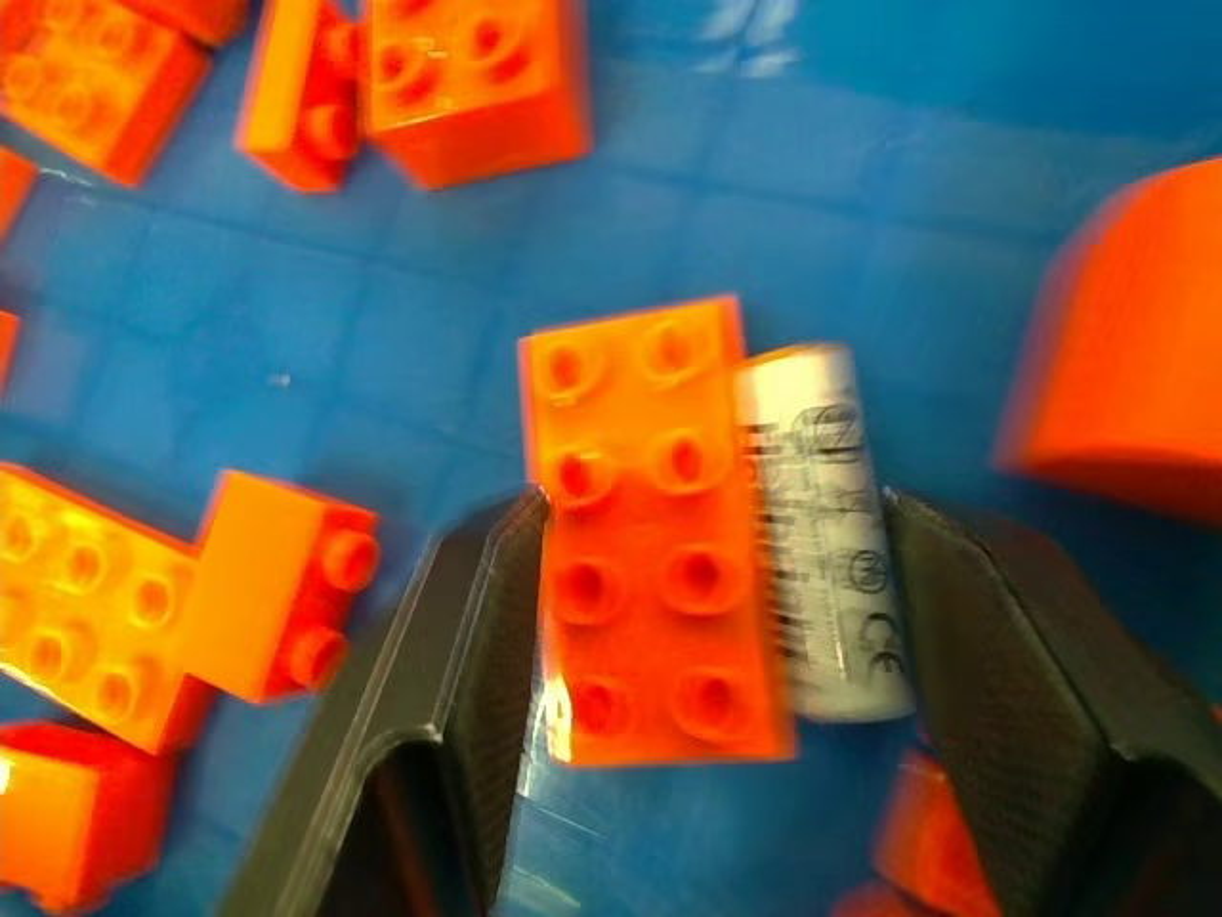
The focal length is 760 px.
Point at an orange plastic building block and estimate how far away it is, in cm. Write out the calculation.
Location: (659, 648)
Edge pixels: (616, 319), (674, 760)
Size in pixels = √((674 - 616)² + (760 - 319)²) = 445 px
Actual size ≈ 6.3 cm
Depth = focal length × actual size / size in pixels = 760 × 6.3 / 445 = 10.8 cm
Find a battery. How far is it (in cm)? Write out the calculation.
Location: (799, 405)
Edge pixels: (790, 348), (853, 721)
Size in pixels = √((853 - 790)² + (721 - 348)²) = 378 px
Actual size ≈ 5.0 cm
Depth = focal length × actual size / size in pixels = 760 × 5.0 / 378 = 10.1 cm
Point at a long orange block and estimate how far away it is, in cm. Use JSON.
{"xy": [298, 128], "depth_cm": 13.4}
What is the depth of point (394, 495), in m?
0.133
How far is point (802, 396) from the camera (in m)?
0.103
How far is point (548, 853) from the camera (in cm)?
11.4
